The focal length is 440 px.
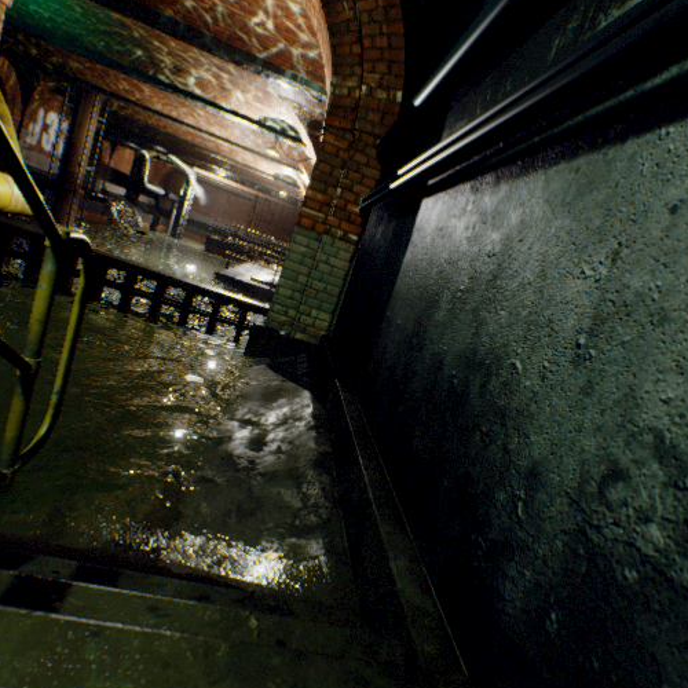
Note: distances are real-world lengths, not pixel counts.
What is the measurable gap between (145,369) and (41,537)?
8.55ft

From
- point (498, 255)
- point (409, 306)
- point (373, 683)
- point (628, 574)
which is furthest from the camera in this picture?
point (409, 306)

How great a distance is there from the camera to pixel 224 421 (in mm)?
2980

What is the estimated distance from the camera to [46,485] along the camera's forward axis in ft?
6.48

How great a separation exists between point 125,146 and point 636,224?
112 feet

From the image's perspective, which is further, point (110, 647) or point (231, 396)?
point (231, 396)

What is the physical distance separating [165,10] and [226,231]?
40342 mm

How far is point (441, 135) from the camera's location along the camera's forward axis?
257cm

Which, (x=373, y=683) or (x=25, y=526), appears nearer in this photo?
(x=373, y=683)

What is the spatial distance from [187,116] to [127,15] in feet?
29.5

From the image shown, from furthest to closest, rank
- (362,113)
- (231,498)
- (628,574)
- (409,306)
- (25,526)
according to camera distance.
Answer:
(362,113), (409,306), (231,498), (25,526), (628,574)

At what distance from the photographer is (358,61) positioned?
14.1ft

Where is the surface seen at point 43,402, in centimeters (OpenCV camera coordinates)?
(-190, 37, 292)

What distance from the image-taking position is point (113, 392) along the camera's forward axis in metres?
3.39

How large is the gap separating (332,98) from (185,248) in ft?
145

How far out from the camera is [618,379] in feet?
2.48

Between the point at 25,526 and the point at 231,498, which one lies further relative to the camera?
the point at 231,498

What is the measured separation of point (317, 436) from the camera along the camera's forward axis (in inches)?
100

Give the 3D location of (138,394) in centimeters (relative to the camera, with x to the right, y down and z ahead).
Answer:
(-143, 35, 318)

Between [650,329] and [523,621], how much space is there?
59 centimetres

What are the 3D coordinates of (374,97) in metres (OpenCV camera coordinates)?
(0.31, -2.35, 4.24)

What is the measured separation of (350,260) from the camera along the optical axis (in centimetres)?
455

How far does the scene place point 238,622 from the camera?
3.09 feet
